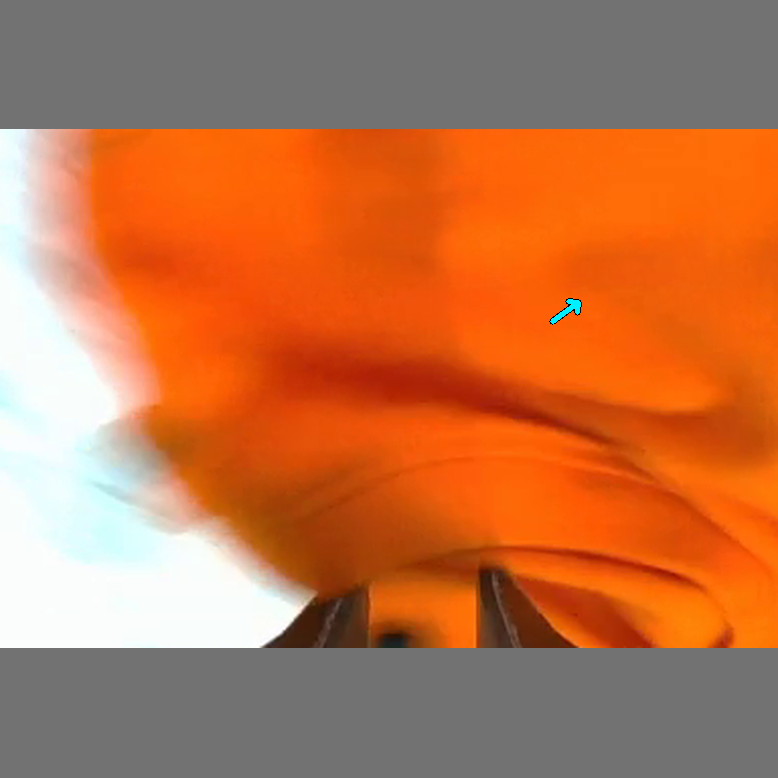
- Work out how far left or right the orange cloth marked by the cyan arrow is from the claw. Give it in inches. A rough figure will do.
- Maybe 1 inch to the right.
